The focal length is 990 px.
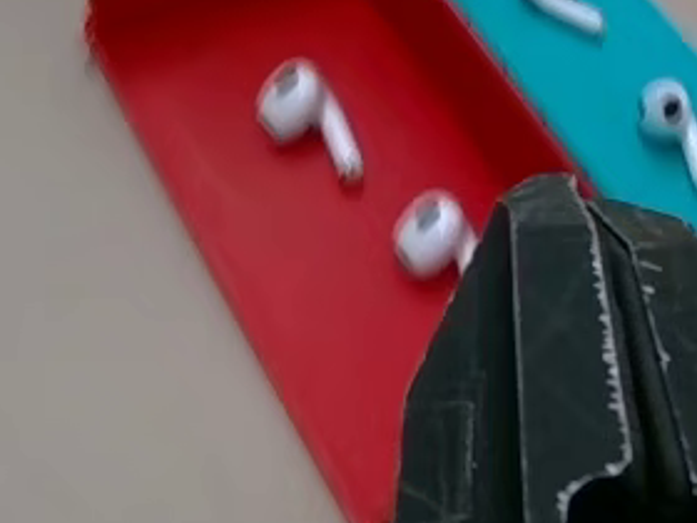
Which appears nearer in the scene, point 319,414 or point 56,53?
point 319,414

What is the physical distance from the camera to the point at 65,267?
229mm

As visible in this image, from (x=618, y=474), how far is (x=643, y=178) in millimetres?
197

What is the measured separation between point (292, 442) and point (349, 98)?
8.9 centimetres

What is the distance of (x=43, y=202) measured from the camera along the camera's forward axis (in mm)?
237

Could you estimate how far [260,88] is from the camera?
0.25 metres

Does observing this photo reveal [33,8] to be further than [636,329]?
Yes

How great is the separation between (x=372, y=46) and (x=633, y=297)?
0.657 ft

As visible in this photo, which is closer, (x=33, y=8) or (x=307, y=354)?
(x=307, y=354)

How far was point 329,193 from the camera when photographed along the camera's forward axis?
0.24m

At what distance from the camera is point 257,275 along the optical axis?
0.745 ft

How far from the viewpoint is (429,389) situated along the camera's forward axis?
0.07m

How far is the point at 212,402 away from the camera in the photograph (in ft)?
0.71

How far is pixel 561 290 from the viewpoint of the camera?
0.07m

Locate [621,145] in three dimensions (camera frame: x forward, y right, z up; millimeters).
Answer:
(248, 70, 30)

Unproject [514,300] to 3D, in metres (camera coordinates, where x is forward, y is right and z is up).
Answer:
(0.069, 0.012, -0.003)

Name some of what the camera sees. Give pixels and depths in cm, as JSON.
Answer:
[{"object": "tray", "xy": [476, 63], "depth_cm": 23.2}]

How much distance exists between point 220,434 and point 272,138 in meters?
0.07
